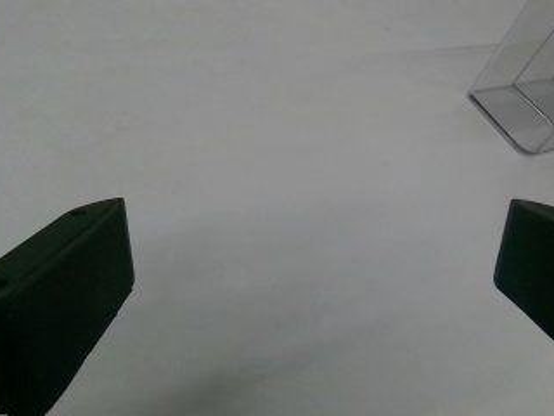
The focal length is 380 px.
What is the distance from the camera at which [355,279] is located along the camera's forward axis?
160 mm

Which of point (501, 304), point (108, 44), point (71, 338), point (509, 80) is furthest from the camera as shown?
point (509, 80)

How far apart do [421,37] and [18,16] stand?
0.884 feet

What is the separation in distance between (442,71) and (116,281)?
0.26 m

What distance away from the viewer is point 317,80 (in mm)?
234

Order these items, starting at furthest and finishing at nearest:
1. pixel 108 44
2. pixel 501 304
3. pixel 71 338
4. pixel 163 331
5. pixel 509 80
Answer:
pixel 509 80 > pixel 108 44 > pixel 501 304 > pixel 163 331 > pixel 71 338

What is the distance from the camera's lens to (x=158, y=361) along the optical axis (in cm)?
13.2

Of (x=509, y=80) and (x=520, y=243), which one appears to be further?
(x=509, y=80)

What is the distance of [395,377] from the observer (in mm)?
140

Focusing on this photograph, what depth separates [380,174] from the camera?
0.20m

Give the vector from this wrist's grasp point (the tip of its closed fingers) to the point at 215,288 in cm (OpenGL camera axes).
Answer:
(-3.8, -3.0, -3.9)

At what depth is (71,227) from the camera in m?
0.07

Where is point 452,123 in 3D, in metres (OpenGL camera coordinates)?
(0.110, 0.052, -0.230)

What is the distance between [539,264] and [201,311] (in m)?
0.11

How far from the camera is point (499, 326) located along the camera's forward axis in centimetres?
15.8

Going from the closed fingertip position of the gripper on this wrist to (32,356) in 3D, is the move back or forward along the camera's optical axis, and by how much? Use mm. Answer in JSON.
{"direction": "back", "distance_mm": 51}

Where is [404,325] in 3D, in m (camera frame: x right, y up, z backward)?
(0.052, -0.048, -0.152)

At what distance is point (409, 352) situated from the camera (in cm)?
14.6

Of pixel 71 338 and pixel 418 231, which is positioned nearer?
pixel 71 338

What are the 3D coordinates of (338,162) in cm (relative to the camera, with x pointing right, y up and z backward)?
(3.3, 2.4, -19.8)

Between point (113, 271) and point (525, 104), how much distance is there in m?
0.28

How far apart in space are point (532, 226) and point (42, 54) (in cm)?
24.2

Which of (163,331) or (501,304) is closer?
(163,331)

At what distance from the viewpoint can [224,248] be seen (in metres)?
0.16

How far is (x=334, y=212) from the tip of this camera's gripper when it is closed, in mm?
69

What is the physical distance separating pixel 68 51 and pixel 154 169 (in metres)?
0.10

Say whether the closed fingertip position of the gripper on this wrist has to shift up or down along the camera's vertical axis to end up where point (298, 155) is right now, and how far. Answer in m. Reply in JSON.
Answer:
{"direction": "up", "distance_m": 0.030}
